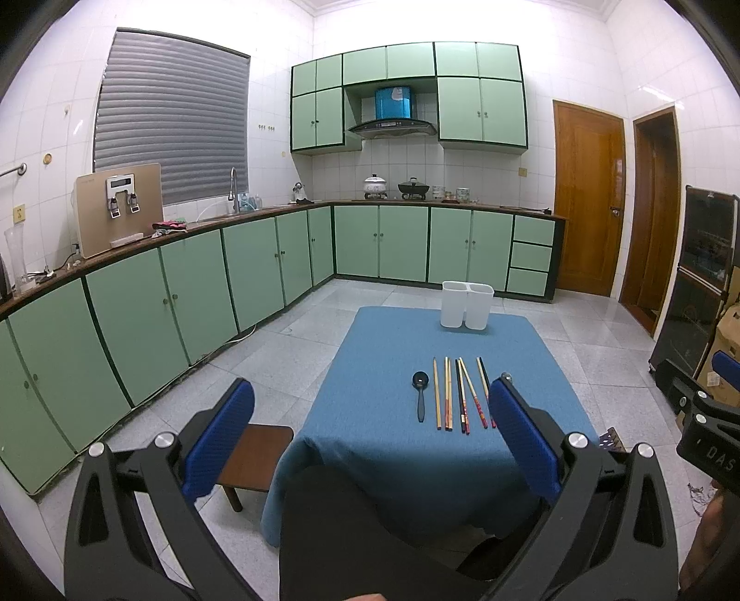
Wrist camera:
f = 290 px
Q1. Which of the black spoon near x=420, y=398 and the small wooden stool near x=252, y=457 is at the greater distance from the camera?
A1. The small wooden stool.

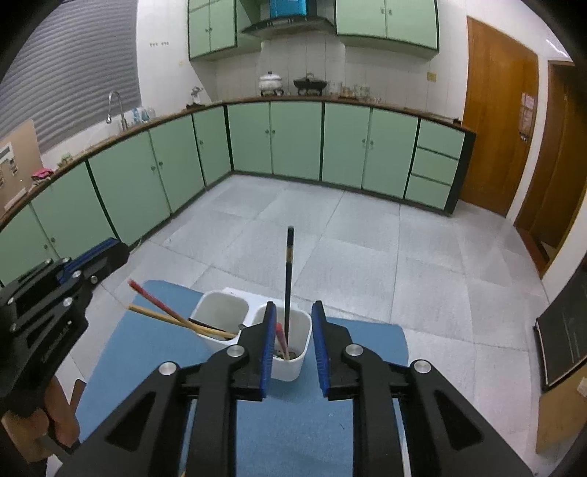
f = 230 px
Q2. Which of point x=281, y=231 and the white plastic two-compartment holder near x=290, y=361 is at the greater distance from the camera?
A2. Point x=281, y=231.

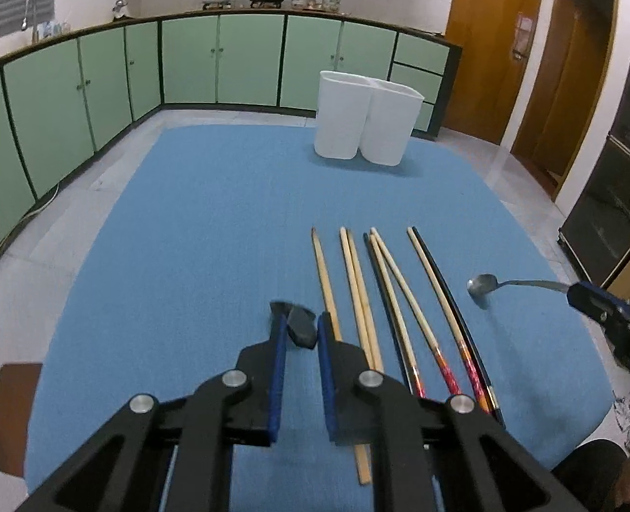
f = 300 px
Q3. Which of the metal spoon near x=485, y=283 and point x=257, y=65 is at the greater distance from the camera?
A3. Point x=257, y=65.

